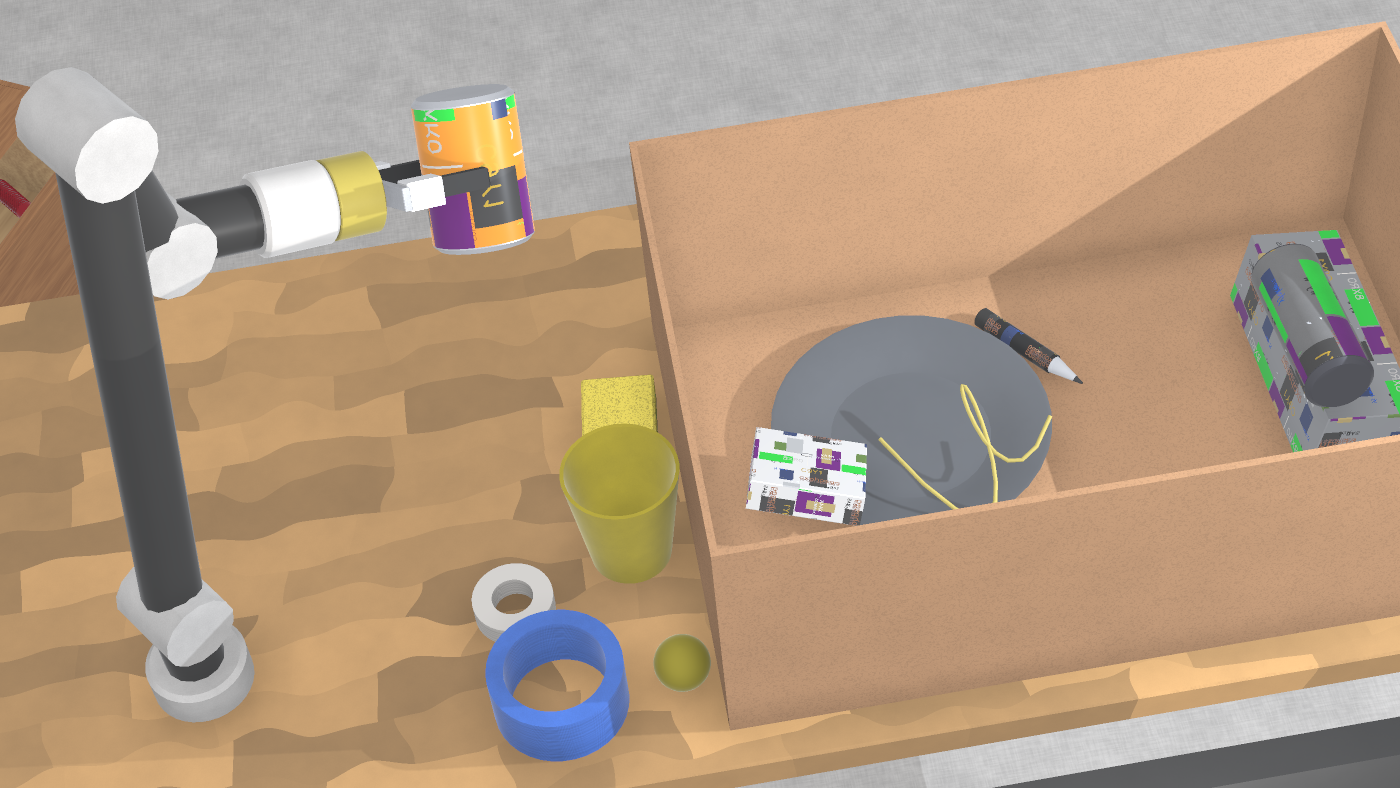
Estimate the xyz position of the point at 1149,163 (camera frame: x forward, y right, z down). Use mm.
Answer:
(1968, 366, -187)

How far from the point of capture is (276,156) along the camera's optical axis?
336.6 cm

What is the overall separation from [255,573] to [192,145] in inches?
63.35

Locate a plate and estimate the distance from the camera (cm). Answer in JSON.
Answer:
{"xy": [920, 411], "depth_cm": 195.0}

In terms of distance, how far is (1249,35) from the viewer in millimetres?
3386

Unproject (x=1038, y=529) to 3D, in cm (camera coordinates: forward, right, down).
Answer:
(164.7, 23.0, 9.2)

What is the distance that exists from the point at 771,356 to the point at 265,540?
438mm

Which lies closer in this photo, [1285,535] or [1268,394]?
[1285,535]

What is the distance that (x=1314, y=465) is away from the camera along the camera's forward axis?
1640mm

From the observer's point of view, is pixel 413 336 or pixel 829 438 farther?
pixel 413 336

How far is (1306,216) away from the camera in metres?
2.048

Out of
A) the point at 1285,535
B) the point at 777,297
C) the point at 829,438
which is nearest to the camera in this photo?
the point at 1285,535

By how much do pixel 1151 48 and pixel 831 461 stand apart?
5.549 ft

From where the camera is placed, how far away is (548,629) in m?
1.798

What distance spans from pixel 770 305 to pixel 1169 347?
0.331 m

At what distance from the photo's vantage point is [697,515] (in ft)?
5.659

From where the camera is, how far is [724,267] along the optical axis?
1983mm

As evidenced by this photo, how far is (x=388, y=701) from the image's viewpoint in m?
1.818
